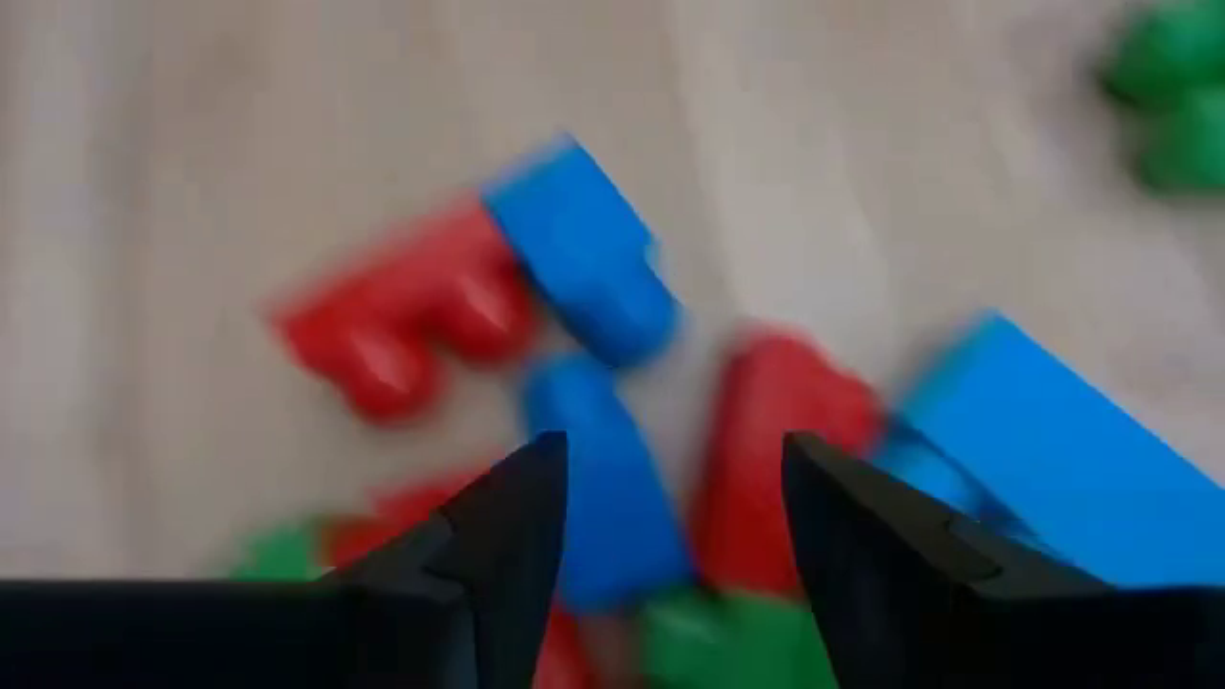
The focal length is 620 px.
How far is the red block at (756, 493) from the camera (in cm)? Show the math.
Actual size ≈ 6.3 cm
Endpoints: (713, 583), (824, 356)
Size in the image = √((824 - 713)² + (583 - 356)²) = 253 px
Depth = focal length · actual size / size in the image = 620 · 6.3 / 253 = 15.4 cm
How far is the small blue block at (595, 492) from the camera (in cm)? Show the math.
Actual size ≈ 6.2 cm
Endpoints: (548, 360), (634, 599)
Size in the image = √((634 - 548)² + (599 - 360)²) = 254 px
Depth = focal length · actual size / size in the image = 620 · 6.2 / 254 = 15.1 cm
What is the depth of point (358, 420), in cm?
18.6
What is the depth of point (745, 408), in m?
0.15
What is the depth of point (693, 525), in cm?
15.7
